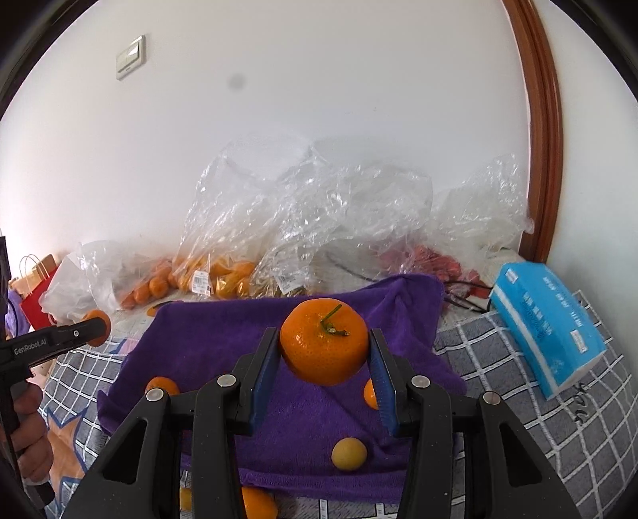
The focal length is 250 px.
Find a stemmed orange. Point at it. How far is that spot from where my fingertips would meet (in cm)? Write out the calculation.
Where the fingertips would meet: pixel (325, 340), depth ~ 12.9 cm
Stemmed orange: pixel (324, 341), depth ~ 10.0 cm
Ahead = object depth - fingertip depth = 10.0 - 12.9 = -2.9 cm
Right of the fingertips ~ -0.1 cm
Down from the fingertips ~ -0.7 cm
Total distance = sqrt(ahead**2 + right**2 + down**2) = sqrt((-2.9)**2 + (-0.1)**2 + (-0.7)**2) = 3.0 cm
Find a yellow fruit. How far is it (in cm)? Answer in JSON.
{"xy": [349, 453], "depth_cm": 14.2}
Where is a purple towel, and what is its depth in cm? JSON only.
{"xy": [207, 339], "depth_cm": 28.5}
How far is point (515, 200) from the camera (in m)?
0.271
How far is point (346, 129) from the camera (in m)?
0.341
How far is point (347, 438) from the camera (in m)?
0.170
